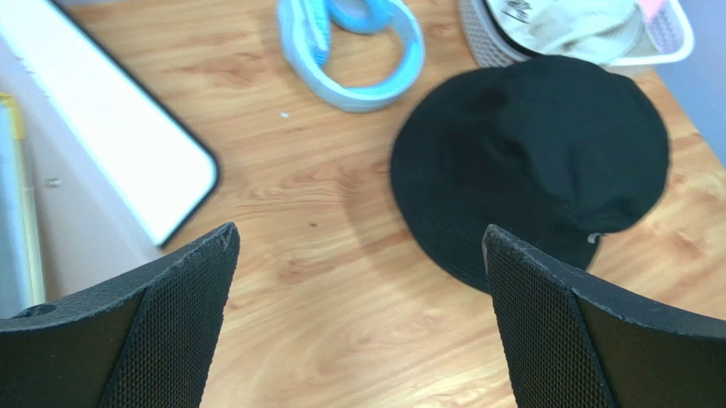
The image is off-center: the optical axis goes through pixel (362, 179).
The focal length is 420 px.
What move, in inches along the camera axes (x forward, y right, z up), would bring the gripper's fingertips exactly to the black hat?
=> (6.4, 5.0, 1.5)
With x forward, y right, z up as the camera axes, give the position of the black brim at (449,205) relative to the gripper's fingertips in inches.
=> (9.4, 3.2, -0.2)
